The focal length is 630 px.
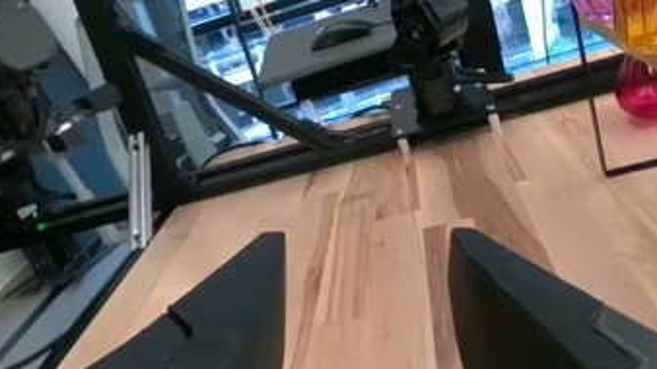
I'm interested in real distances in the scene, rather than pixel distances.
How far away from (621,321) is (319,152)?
0.716 meters

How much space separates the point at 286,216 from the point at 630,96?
0.366m

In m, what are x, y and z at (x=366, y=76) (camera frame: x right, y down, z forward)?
(0.066, -0.192, 1.118)

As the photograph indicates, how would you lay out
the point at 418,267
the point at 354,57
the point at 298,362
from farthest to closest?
the point at 354,57, the point at 418,267, the point at 298,362

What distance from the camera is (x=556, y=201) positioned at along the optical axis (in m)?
0.532

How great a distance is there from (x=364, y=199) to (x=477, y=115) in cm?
18.2

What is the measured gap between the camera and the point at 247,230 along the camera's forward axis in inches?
26.79

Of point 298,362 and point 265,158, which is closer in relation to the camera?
point 298,362

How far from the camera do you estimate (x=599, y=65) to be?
76.0 centimetres

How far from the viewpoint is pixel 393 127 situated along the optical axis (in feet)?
2.562

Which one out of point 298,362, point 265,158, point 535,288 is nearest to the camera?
point 535,288

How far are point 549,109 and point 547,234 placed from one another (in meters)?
0.278

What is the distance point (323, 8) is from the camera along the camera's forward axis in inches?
133.54

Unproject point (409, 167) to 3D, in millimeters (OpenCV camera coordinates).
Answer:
(87, -19, 695)

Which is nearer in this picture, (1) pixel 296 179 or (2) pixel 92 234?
(1) pixel 296 179

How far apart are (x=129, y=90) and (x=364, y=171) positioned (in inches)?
12.09

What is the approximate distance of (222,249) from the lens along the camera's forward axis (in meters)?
0.651

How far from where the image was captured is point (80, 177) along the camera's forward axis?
6.583 feet

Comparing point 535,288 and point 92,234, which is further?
point 92,234

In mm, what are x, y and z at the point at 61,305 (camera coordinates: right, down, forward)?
(-269, 122, 633)

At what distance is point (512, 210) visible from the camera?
21.20 inches

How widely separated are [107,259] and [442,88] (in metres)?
0.434

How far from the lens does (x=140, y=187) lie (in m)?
0.769
